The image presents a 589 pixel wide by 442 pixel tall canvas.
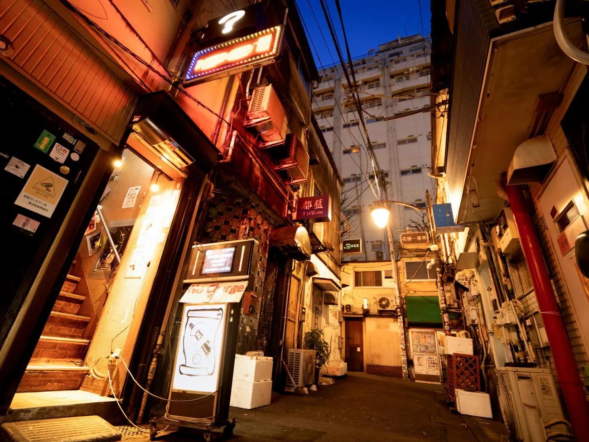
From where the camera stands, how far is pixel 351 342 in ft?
67.5

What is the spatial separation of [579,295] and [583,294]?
0.49ft

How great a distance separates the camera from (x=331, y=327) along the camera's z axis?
50.2 feet

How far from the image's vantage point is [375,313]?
68.1 feet

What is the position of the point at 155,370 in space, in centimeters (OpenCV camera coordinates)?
(-251, 268, 484)

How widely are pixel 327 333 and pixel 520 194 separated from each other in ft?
38.1

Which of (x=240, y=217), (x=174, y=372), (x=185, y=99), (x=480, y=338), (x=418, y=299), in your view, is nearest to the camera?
(x=174, y=372)

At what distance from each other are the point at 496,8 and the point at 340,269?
16.1 metres

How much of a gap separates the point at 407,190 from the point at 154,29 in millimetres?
26222

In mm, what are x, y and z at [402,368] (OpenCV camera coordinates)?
(6391, 8710, 15906)

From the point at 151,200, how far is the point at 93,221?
2.40m

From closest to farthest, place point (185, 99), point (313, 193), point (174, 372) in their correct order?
point (174, 372)
point (185, 99)
point (313, 193)

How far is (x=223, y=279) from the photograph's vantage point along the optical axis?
4.91m

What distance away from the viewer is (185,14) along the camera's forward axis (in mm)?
6023

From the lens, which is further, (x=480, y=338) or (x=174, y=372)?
(x=480, y=338)

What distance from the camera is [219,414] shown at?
13.5 feet

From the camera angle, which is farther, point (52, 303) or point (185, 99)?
point (185, 99)

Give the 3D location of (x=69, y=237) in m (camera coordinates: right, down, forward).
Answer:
(-3.14, 0.23, 3.75)

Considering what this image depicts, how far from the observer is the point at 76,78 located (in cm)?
381

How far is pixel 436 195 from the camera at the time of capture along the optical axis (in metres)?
17.0

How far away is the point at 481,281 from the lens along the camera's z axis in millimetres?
9391

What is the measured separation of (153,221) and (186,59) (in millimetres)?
3574

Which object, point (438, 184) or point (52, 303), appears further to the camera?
point (438, 184)
